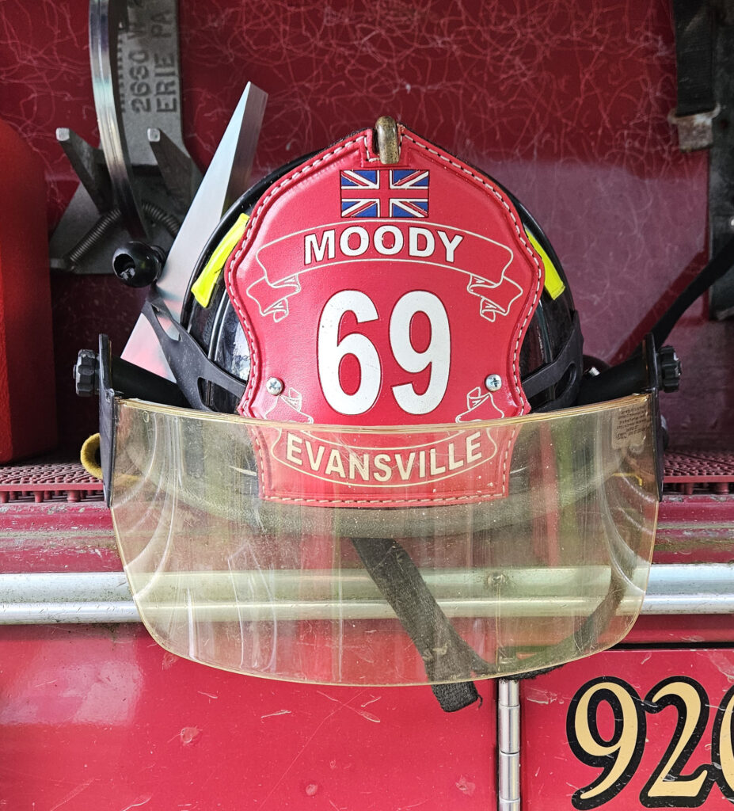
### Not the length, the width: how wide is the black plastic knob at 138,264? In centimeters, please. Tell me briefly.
My estimate is 2.9 centimeters.

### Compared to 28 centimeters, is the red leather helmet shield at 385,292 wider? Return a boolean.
false

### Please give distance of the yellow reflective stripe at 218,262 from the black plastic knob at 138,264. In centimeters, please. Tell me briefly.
I get 8.0 centimeters.

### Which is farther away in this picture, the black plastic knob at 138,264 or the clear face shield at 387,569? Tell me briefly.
The black plastic knob.

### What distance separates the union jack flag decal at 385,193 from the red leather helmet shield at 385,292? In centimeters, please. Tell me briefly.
That's roughly 4.4 centimeters.

